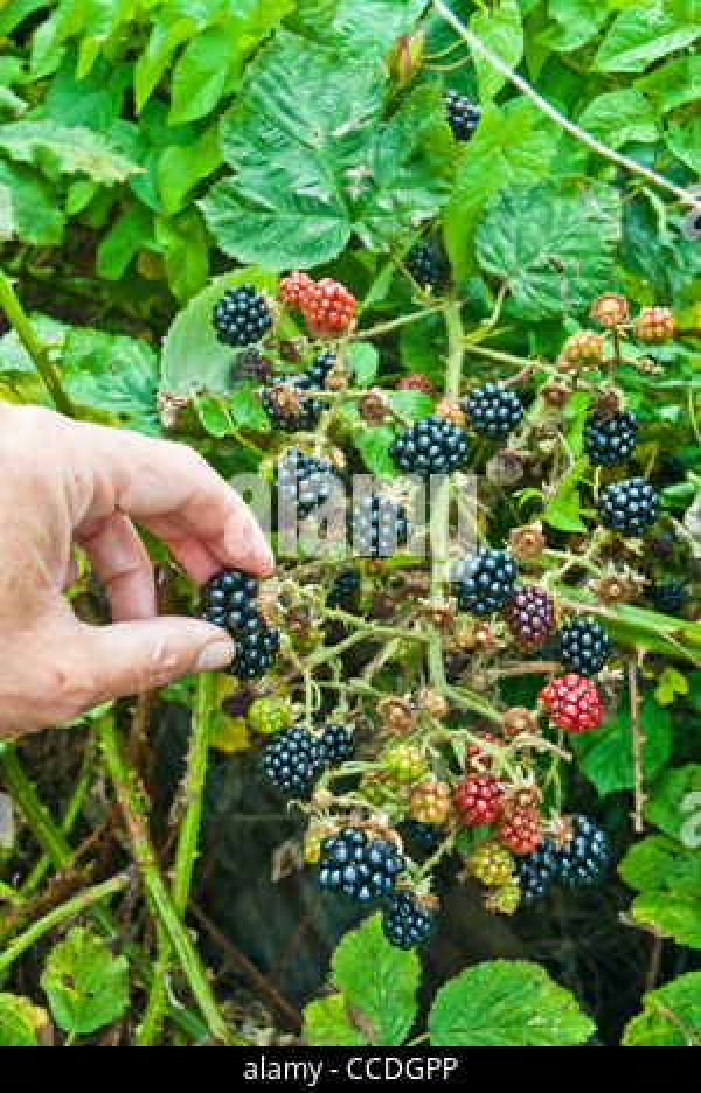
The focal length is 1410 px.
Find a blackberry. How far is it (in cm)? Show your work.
Position in the image: (239, 622)
Edges: (216, 573), (262, 673)
Size in the image = √((262 − 216)² + (673 − 573)²) = 110 px
Physical size ≈ 2.7 cm
Distance = focal length × physical size ÷ size in the image = 1410 × 2.7 ÷ 110 = 34.6 cm
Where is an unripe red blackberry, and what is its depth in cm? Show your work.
Position in the image: (531, 617)
Edges: (529, 585), (533, 650)
Size in the image = √((533 − 529)² + (650 − 585)²) = 65 px
Physical size ≈ 1.6 cm
Distance = focal length × physical size ÷ size in the image = 1410 × 1.6 ÷ 65 = 34.7 cm
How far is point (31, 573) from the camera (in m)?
0.324
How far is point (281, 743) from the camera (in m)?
0.349
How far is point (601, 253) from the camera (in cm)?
39.3
